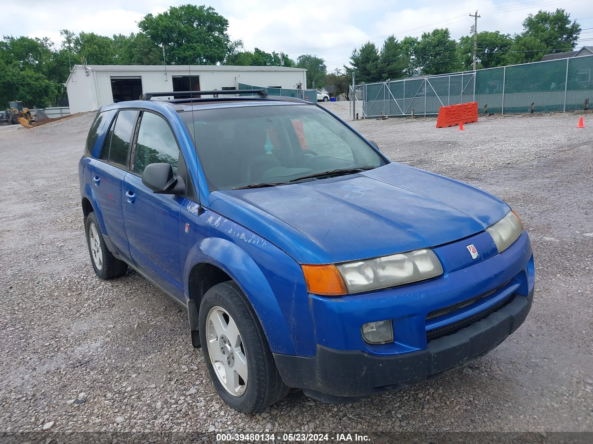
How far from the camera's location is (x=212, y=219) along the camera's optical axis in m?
2.73

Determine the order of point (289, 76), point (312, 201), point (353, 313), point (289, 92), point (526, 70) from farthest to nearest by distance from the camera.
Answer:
point (289, 76) → point (289, 92) → point (526, 70) → point (312, 201) → point (353, 313)

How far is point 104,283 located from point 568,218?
5.64 m

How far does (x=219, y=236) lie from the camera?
2637mm

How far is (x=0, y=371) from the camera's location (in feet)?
10.9

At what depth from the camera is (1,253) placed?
20.3 ft

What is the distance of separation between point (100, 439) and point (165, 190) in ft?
4.92

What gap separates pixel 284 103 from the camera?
3.97m

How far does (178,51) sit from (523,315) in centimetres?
8019

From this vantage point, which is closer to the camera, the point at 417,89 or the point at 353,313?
the point at 353,313

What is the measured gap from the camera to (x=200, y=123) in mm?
3314

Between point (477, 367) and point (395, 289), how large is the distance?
1.28m

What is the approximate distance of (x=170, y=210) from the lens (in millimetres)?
3148

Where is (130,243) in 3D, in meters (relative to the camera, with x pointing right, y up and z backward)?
(-1.41, -0.18, -3.90)

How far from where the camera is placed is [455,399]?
271 cm

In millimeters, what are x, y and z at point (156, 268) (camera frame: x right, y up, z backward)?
(-1072, -361, -3529)

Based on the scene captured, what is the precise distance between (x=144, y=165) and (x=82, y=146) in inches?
802

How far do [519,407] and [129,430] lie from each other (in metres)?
2.22

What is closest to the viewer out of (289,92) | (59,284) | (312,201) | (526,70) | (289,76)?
(312,201)

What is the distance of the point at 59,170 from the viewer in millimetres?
14523

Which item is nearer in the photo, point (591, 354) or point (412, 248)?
point (412, 248)

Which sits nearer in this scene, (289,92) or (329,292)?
(329,292)

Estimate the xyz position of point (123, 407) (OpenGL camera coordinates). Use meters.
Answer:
(-1.07, -1.15, -2.84)
